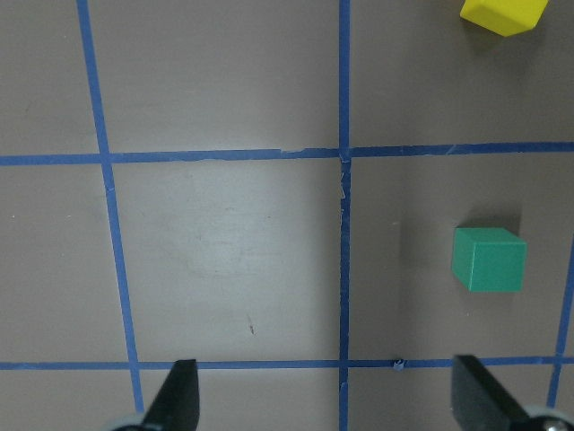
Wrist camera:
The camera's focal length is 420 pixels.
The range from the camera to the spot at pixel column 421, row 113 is 0.40 m.
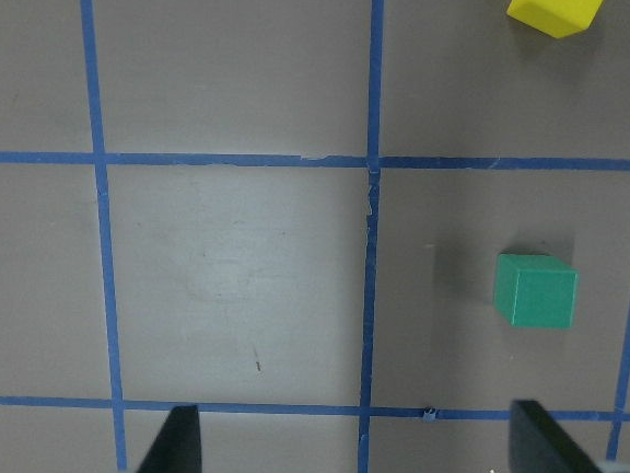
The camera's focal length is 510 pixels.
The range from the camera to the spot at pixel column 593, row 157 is 0.43 m.
